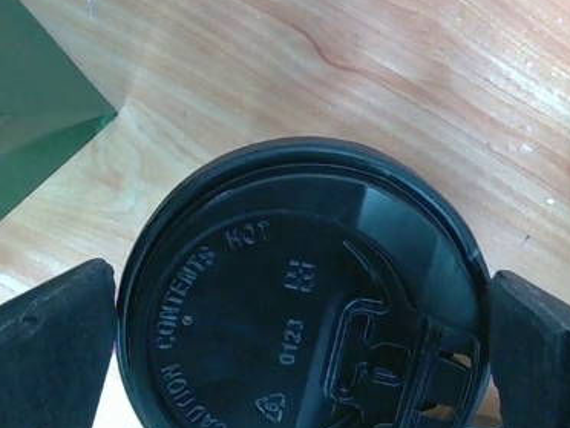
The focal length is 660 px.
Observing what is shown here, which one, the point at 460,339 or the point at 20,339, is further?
the point at 460,339

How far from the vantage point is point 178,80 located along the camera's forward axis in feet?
0.787

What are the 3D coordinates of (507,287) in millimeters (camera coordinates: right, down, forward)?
(44, 14, 127)

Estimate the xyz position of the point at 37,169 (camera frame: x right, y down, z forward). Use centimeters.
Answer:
(-8.7, -1.6, 23.8)

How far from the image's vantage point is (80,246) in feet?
0.824

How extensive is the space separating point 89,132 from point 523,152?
15.8 cm

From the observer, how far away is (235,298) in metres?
0.136

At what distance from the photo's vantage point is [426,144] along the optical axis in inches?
9.43

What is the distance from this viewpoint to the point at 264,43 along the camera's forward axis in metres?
0.237

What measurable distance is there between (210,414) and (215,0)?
15.2cm

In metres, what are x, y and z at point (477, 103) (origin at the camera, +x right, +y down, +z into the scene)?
(0.071, -0.041, 0.236)

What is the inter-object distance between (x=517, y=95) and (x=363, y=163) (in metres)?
0.130

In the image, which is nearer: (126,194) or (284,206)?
(284,206)

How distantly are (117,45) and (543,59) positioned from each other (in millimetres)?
154

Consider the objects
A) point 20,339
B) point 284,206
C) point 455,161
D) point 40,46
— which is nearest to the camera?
point 20,339

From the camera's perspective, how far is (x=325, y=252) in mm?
132

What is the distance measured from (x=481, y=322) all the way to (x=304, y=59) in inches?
5.21

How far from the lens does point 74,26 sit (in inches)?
9.40

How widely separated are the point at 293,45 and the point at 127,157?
2.88 inches

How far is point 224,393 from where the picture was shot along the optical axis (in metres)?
0.140

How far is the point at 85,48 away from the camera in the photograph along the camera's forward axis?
0.787 ft

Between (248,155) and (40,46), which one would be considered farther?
(40,46)

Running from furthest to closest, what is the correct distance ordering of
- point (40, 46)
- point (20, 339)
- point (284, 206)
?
point (40, 46)
point (284, 206)
point (20, 339)
